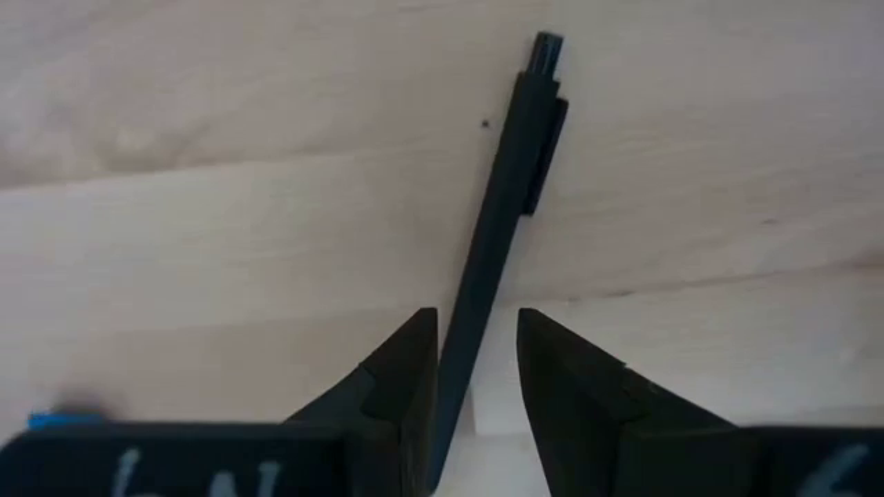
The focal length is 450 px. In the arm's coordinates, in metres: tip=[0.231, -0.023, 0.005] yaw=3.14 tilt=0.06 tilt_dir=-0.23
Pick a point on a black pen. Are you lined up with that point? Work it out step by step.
Black pen: at (499, 207)
Spot straight below the gripper: (484, 301)
Gap right in the image ≈ 0.003 m
Gap up in the image ≈ 0.025 m
Image right, in the arm's axes = (cos(yaw), sin(yaw)) = (cos(3.14), sin(3.14)) = (-1.000, 0.002)
Image up, in the arm's axes = (-sin(yaw), cos(yaw)) = (-0.002, -1.000)
Move = gap right · image right + gap up · image up = 0.003 · (-1.000, 0.002) + 0.025 · (-0.002, -1.000) = (-0.003, -0.025) m
Target = tip + move = (0.231, -0.023) + (-0.003, -0.025) = (0.228, -0.048) m
Length of the move = √((-0.003)² + (-0.025)²) = 0.025 m
Lined up (within 0.02 m)? 0.025 ≥ 0.02, so no
